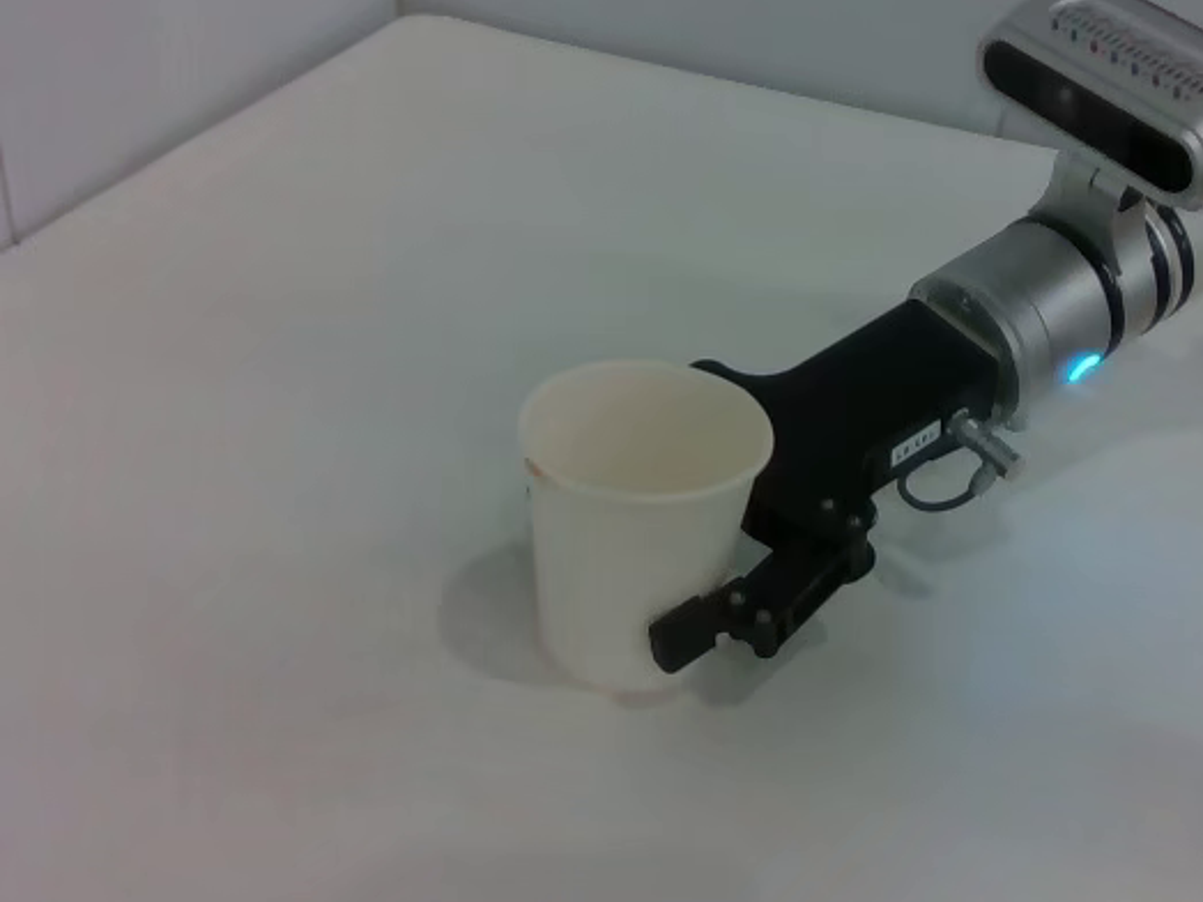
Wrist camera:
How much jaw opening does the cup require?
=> 5.8cm.
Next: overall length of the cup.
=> 9.9cm.
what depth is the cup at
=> 42.2cm.
